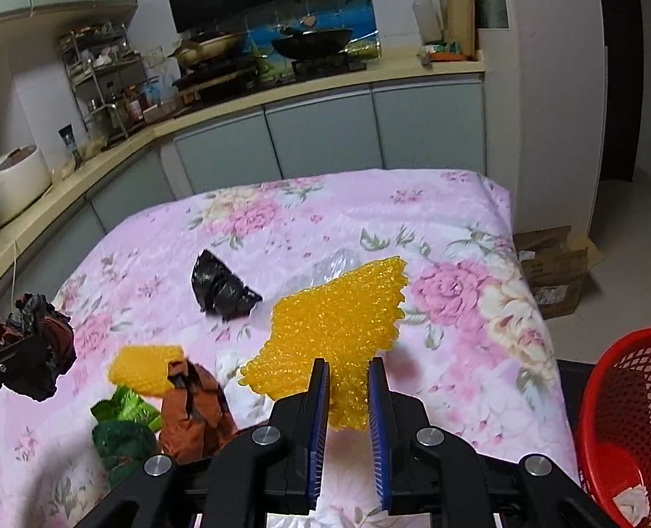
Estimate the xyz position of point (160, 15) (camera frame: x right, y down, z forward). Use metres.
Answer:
(-0.835, -1.237, 1.259)

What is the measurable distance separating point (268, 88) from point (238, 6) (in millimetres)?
554

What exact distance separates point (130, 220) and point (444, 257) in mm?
549

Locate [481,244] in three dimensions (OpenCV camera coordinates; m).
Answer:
(0.156, -0.021, 0.328)

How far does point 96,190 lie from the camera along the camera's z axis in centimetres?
83.6

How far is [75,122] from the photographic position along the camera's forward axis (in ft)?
3.675

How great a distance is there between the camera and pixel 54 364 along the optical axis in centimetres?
17.6

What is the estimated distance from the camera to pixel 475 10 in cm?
84.3

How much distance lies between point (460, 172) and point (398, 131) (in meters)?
0.718

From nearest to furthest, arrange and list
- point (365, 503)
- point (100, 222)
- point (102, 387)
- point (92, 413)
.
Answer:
point (365, 503), point (92, 413), point (102, 387), point (100, 222)

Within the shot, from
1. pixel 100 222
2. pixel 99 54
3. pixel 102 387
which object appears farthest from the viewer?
pixel 99 54

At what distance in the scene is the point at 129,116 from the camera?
49.28 inches

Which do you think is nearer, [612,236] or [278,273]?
[278,273]

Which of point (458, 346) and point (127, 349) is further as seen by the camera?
point (127, 349)

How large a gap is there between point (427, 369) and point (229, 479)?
0.649 ft

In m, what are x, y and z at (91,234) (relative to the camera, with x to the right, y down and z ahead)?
(-0.649, -0.092, 0.812)

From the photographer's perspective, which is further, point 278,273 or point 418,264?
point 278,273

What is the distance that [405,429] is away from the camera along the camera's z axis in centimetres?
7.9

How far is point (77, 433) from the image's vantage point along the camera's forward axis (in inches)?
9.52

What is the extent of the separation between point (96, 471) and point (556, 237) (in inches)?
49.94

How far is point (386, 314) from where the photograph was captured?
0.139 metres

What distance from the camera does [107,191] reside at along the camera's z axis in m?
0.885

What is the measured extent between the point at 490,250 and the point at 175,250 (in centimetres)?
40.2
